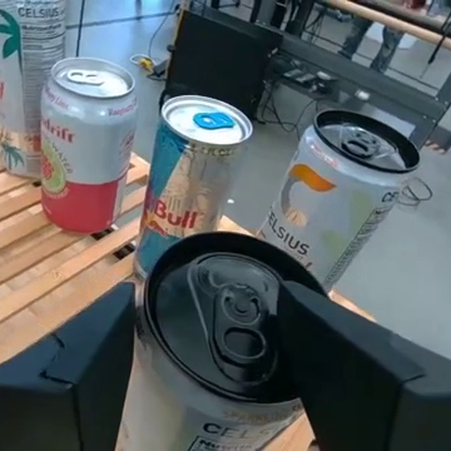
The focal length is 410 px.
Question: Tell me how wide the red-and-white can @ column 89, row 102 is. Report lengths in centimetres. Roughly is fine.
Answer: Approx. 6 cm.

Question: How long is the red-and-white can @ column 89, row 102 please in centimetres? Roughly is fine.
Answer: Approx. 13 cm.

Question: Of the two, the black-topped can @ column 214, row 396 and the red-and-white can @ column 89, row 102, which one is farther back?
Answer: The red-and-white can.

